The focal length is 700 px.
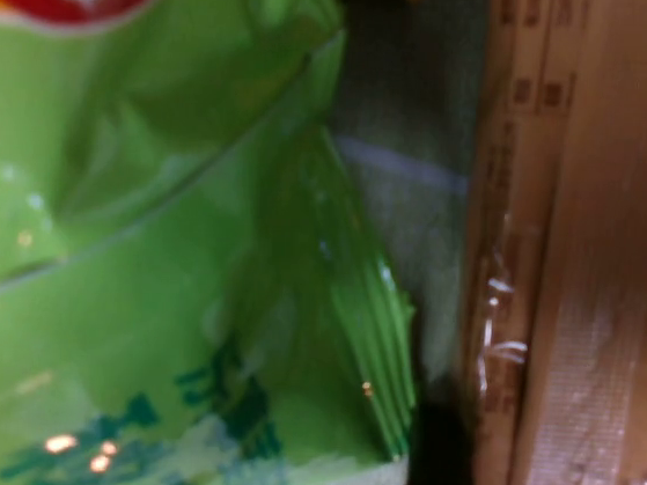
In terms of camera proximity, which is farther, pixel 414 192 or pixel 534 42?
pixel 414 192

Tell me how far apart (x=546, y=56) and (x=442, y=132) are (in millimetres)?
22

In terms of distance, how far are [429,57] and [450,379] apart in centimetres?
5.3

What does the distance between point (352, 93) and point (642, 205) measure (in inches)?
1.73

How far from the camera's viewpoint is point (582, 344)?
10.1cm

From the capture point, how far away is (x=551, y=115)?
3.68 inches

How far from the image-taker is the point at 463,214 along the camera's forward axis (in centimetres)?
11.3

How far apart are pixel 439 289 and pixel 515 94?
0.036 metres

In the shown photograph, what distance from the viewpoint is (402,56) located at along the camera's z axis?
0.350 ft

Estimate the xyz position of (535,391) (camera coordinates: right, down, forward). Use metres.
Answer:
(0.031, 0.022, 0.103)

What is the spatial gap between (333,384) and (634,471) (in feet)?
0.156

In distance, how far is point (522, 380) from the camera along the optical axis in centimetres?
10.4

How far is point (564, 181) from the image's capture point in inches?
3.74

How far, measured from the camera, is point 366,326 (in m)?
0.104

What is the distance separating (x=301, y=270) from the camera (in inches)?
3.83

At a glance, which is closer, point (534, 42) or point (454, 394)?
point (534, 42)

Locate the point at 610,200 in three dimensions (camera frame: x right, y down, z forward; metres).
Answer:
(0.039, -0.006, 0.095)

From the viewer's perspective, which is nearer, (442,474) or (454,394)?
(442,474)

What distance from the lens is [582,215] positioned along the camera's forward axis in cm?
9.6

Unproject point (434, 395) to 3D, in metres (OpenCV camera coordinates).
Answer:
(0.019, 0.026, 0.120)

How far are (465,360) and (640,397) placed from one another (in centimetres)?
2.5
